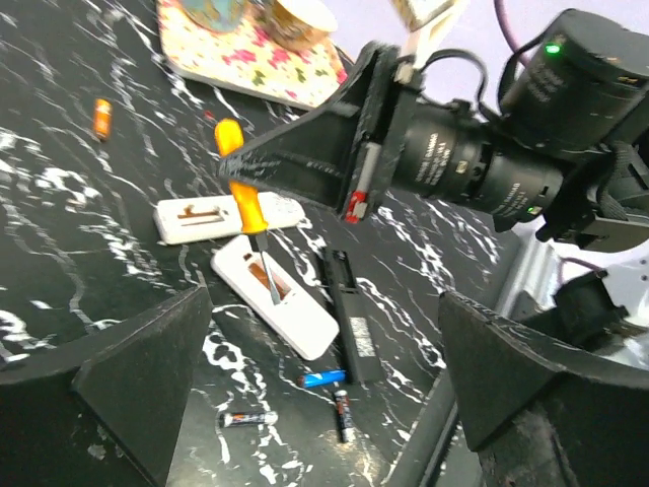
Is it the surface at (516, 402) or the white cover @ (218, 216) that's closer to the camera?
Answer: the surface at (516, 402)
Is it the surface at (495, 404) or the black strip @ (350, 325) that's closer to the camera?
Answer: the surface at (495, 404)
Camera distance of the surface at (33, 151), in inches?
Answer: roughly 13 inches
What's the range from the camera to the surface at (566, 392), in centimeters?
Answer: roughly 7 centimeters
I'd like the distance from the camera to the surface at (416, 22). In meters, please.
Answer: roughly 0.22 meters
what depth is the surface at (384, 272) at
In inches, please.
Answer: roughly 19 inches
